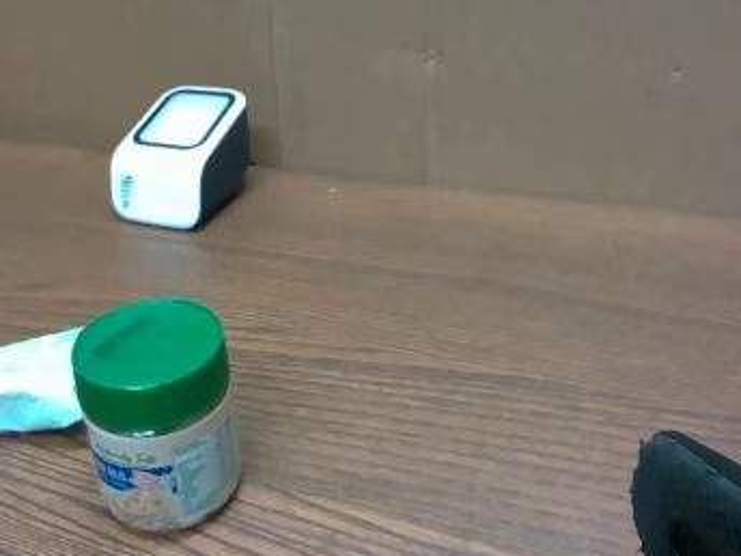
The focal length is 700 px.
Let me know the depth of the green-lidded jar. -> The camera is separated from the green-lidded jar by 292 millimeters.
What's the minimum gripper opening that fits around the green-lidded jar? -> Measured across, the green-lidded jar comes to 59 millimeters.
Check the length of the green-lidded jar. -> The actual length of the green-lidded jar is close to 99 millimeters.
